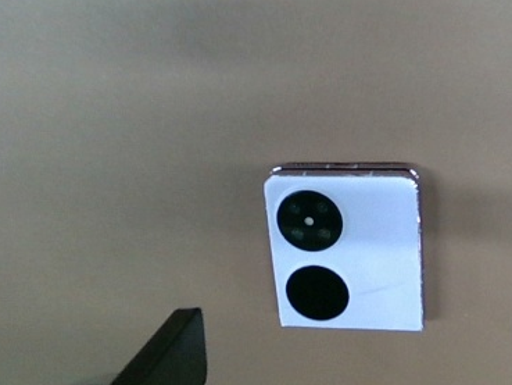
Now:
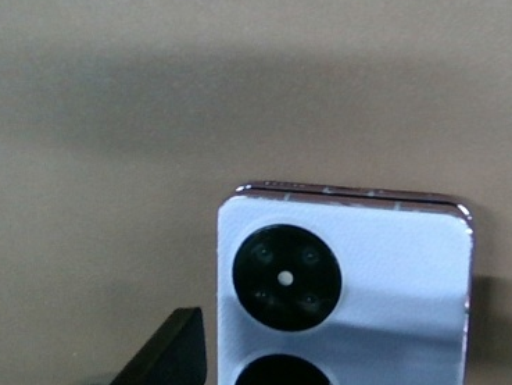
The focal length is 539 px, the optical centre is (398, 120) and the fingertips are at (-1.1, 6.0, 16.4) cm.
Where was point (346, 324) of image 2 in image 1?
[346, 246]
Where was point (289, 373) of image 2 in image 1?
[316, 276]
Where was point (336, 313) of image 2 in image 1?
[340, 240]
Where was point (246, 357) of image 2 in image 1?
[291, 268]
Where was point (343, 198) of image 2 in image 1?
[338, 170]
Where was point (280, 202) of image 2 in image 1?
[301, 177]
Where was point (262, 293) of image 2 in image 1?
[296, 231]
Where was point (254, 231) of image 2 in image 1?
[287, 195]
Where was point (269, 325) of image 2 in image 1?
[302, 249]
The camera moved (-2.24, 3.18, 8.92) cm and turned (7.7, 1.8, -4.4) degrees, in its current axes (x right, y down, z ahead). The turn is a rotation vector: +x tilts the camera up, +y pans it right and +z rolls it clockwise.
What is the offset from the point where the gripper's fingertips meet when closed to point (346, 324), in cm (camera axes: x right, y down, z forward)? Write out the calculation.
In image 1: (346, 246)
Lens distortion: small
With the camera's turn undone = (346, 246) rotated by (-7.7, -1.8, 4.4) degrees = (313, 321)
Parallax in x = 313 − 346 = -33 px
Pixels from centre = 313 − 398 = -85 px
Depth = (focal length × move right − pixels from centre × move ahead) / parallax = (539 × (-2.24) − (-85) × 8.92) / (-33) = (-1207.36 − (-758.2)) / (-33) = -449.16 / (-33) = 13.6 cm
Right of the camera = (x − centre x) × depth / focal length = (346 − 398) × 13.6 / 539 = -1.3 cm
Down from the camera = (y − centre y) × depth / focal length = (324 − 120) × 13.6 / 539 = 5.1 cm
Offset = (right, down, depth) − fingertips = (-1.3, 5.1, 13.6) − (-1.1, 6.0, 16.4) = (-0.2, -0.9, -2.8) cm
Between the fingers? maybe
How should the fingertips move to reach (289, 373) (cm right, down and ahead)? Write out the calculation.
In image 1: (316, 276)
Lens distortion: small
With the camera's turn undone = (316, 276) rotated by (-7.7, -1.8, 4.4) degrees = (279, 351)
Parallax in y = 351 − 373 = -22 px
Pixels from centre = 351 − 120 = 231 px
Depth = (focal length × move down − pixels from centre × move ahead) / parallax = (539 × 3.18 − 231 × 8.92) / (-22) = (1714.02 − 2060.52) / (-22) = -346.5 / (-22) = 15.8 cm
Right of the camera = (x − centre x) × depth / focal length = (289 − 398) × 15.8 / 539 = -3.2 cm
Down from the camera = (y − centre y) × depth / focal length = (373 − 120) × 15.8 / 539 = 7.4 cm
Offset = (right, down, depth) − fingertips = (-3.2, 7.4, 15.8) − (-1.1, 6.0, 16.4) = (-2.1, 1.4, -0.6) cm
Between the fingers? maybe
